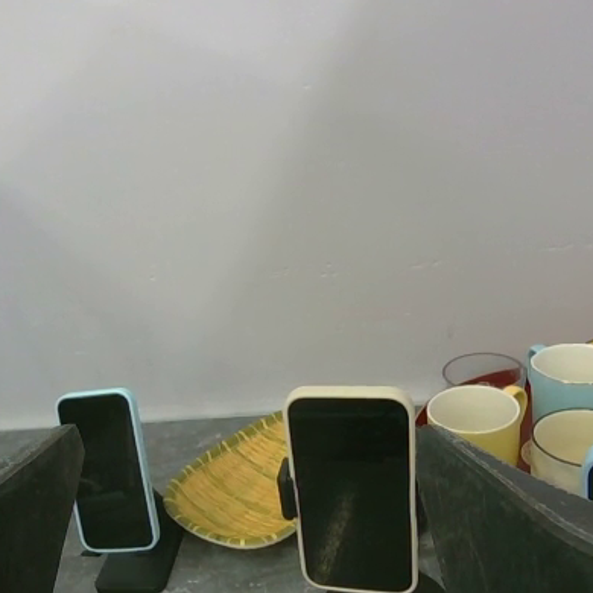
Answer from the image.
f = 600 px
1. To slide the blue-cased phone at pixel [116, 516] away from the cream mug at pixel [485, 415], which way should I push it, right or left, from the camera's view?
left
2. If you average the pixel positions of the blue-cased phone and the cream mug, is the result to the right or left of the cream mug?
left
